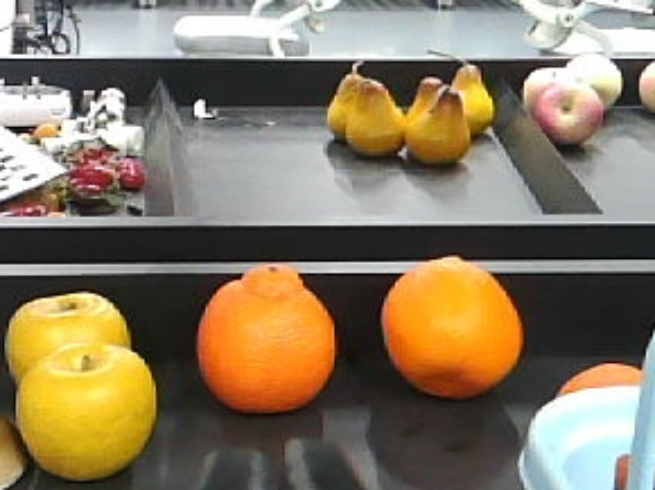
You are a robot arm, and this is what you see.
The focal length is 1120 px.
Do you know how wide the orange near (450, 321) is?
Roughly 8.7 cm

